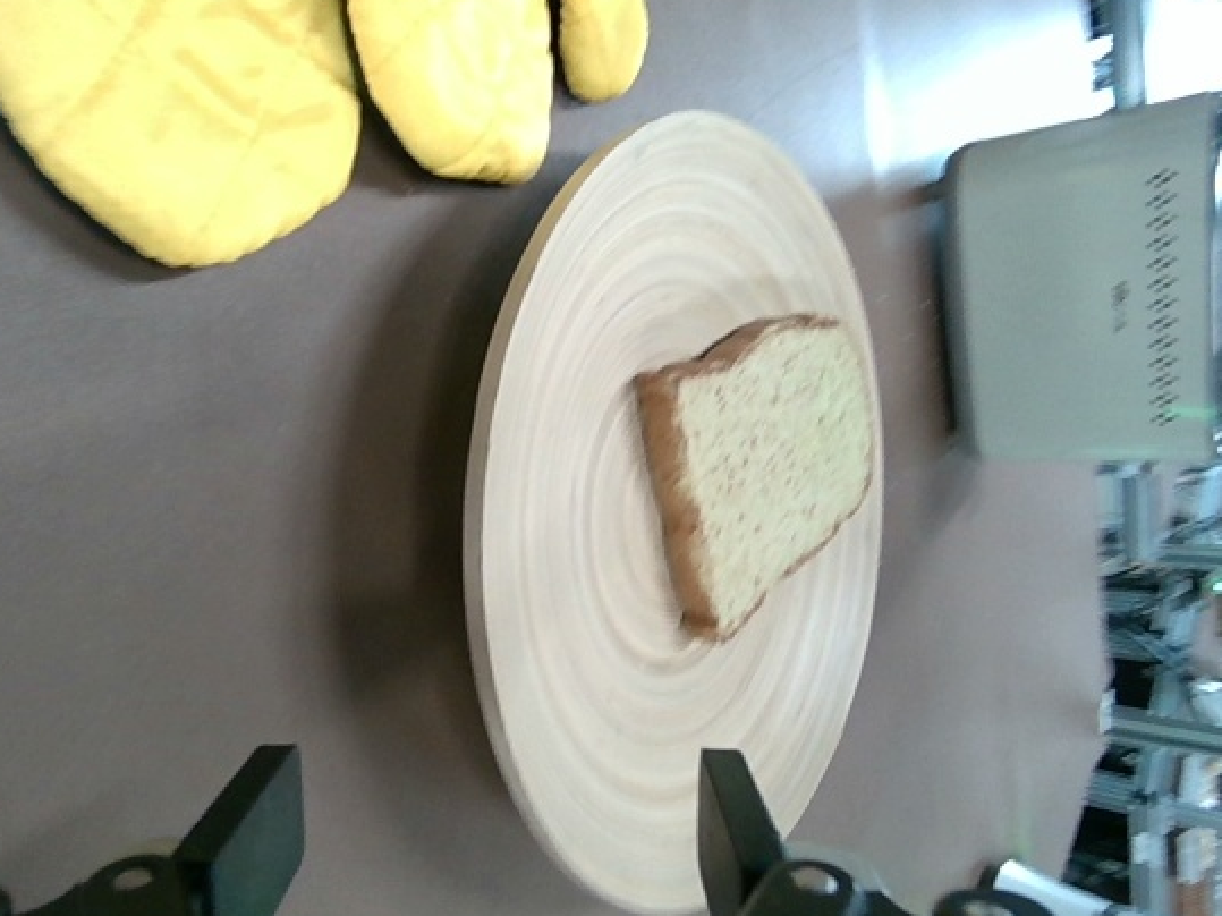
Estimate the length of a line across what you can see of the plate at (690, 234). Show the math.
Actual span ≈ 27.9 cm
Edge pixels: (673, 114), (673, 912)
Apparent span = 912 − 114 = 798 px
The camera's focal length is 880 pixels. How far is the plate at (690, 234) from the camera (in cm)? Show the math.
Distance = focal length × actual span ÷ apparent span = 880 × 27.9 ÷ 798 = 30.8 cm
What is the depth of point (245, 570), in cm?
22.9
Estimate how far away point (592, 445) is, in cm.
31.6
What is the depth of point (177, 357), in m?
0.214
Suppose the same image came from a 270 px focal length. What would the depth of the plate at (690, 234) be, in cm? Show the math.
Distance = focal length × actual span ÷ apparent span = 270 × 27.9 ÷ 798 = 9.4 cm
